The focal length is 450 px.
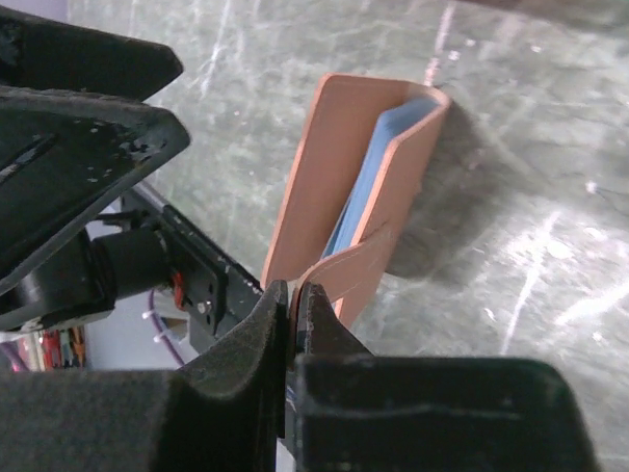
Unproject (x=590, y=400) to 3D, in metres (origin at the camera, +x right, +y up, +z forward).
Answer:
(0.118, -0.071, 0.191)

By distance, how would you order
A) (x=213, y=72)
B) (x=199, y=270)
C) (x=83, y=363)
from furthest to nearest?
(x=83, y=363)
(x=199, y=270)
(x=213, y=72)

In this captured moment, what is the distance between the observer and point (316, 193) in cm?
20.4

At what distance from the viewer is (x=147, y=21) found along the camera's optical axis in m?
0.397

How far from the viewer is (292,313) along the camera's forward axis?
11.5cm

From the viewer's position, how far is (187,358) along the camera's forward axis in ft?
1.579

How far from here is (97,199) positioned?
136 mm

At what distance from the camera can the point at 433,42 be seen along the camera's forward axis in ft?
0.680

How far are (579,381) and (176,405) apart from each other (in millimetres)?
208

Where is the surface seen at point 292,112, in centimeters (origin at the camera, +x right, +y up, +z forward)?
(-1.4, 7.8, 28.6)

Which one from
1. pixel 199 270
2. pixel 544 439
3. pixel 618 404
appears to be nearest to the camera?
pixel 544 439

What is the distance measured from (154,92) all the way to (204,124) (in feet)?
0.550

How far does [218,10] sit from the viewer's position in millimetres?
319

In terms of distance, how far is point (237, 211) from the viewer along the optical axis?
0.358m

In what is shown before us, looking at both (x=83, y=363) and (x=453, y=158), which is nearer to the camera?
(x=453, y=158)

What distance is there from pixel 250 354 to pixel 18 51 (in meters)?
0.169

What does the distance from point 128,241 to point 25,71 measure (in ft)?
0.828

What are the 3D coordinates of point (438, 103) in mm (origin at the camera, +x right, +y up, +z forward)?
(57, 61, 207)

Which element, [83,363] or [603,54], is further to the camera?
[83,363]

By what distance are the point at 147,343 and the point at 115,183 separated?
459mm

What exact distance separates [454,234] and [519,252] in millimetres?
32

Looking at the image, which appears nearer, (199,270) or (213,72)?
(213,72)

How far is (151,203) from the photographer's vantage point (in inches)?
18.52
